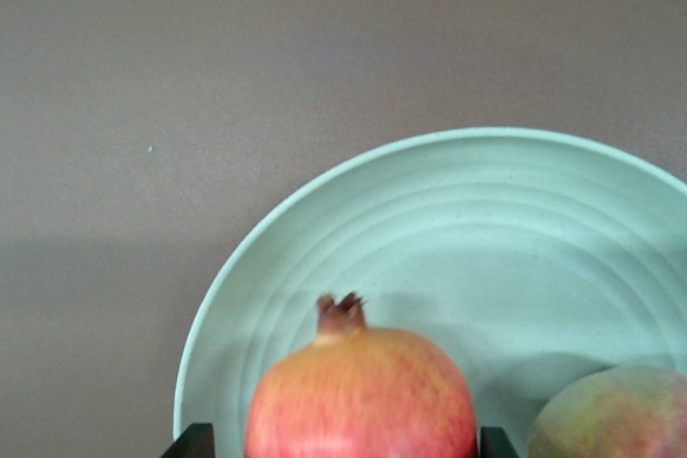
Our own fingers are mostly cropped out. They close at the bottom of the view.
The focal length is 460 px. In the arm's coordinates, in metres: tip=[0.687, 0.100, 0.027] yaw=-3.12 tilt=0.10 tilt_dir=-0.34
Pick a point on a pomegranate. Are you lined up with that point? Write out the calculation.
Pomegranate: at (360, 440)
Spot straight below the gripper: (350, 437)
Offset right in the picture ≈ 0.009 m
Offset up in the picture ≈ 0.021 m
Picture right, in the arm's axes = (cos(yaw), sin(yaw)) = (cos(-3.12), sin(-3.12)) = (-1.000, -0.022)
Picture up, in the arm's axes = (-sin(yaw), cos(yaw)) = (0.022, -1.000)
Move = offset right × picture right + offset up × picture up = 0.009 × (-1.000, -0.022) + 0.021 × (0.022, -1.000) = (-0.009, -0.021) m
New position = tip + move = (0.687, 0.100) + (-0.009, -0.021) = (0.678, 0.079) m
Length of the move = √((-0.009)² + (-0.021)²) = 0.023 m
Lined up (within 0.02 m)? 0.023 ≥ 0.02, so no
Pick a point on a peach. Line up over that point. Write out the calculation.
Peach: at (643, 440)
Spot straight below the gripper: (350, 437)
Offset right in the picture ≈ 0.085 m
Offset up in the picture ≈ 0.016 m
Picture right, in the arm's axes = (cos(yaw), sin(yaw)) = (cos(-3.12), sin(-3.12)) = (-1.000, -0.022)
Picture up, in the arm's axes = (-sin(yaw), cos(yaw)) = (0.022, -1.000)
Move = offset right × picture right + offset up × picture up = 0.085 × (-1.000, -0.022) + 0.016 × (0.022, -1.000) = (-0.085, -0.018) m
New position = tip + move = (0.687, 0.100) + (-0.085, -0.018) = (0.602, 0.082) m
Length of the move = √((-0.085)² + (-0.018)²) = 0.087 m
Lined up to begin with (within 0.02 m)? 0.087 ≥ 0.02, so no
